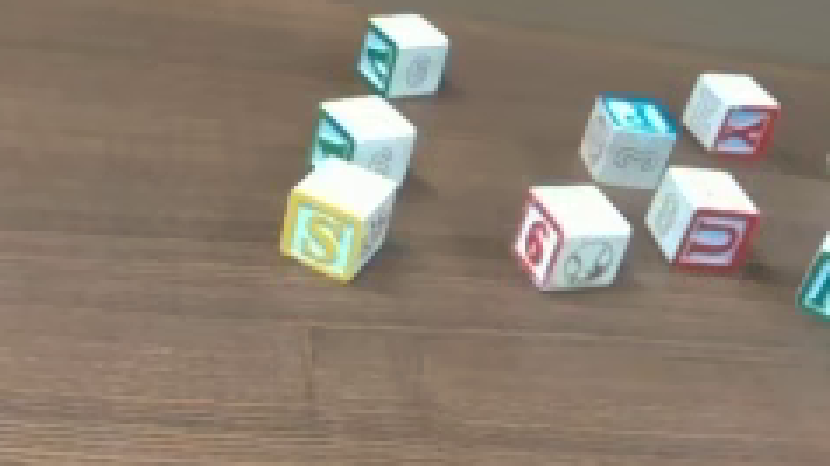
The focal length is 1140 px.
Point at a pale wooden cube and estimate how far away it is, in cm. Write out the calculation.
Position in the image: (572, 243)
Edge pixels: (516, 238), (628, 238)
Size in the image = 628 - 516 = 112 px
Real size ≈ 4.1 cm
Depth = focal length * real size / size in the image = 1140 * 4.1 / 112 = 41.7 cm
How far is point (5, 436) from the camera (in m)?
0.317
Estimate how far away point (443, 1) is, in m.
0.643
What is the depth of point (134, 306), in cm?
37.5
